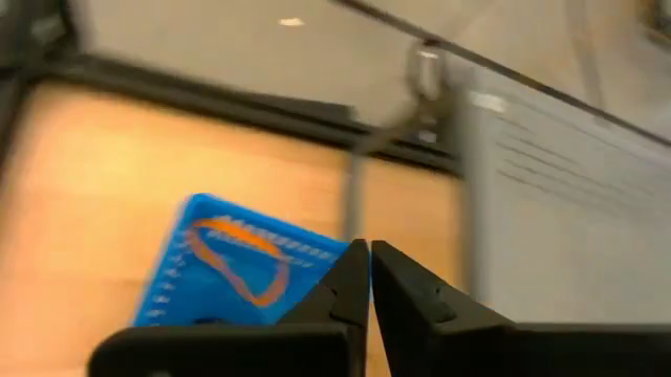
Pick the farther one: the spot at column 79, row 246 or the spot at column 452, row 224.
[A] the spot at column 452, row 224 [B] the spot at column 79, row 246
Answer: [A] the spot at column 452, row 224
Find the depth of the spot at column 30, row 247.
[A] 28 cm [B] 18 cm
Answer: [B] 18 cm
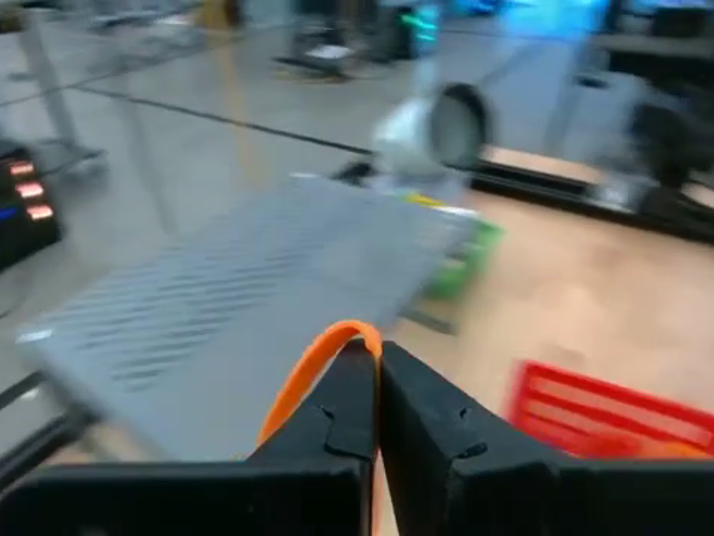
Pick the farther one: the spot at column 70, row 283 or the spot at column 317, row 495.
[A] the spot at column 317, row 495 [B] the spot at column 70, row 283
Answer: [B] the spot at column 70, row 283
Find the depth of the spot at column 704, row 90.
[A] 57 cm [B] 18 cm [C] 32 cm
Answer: [A] 57 cm
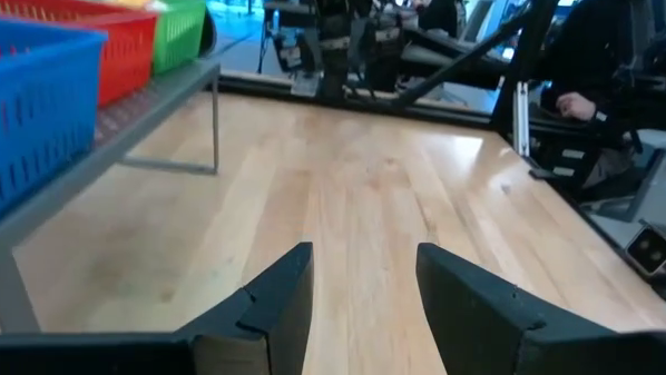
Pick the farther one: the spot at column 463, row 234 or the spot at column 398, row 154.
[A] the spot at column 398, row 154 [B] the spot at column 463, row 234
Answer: [A] the spot at column 398, row 154
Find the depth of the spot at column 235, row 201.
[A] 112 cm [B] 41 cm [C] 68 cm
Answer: [B] 41 cm
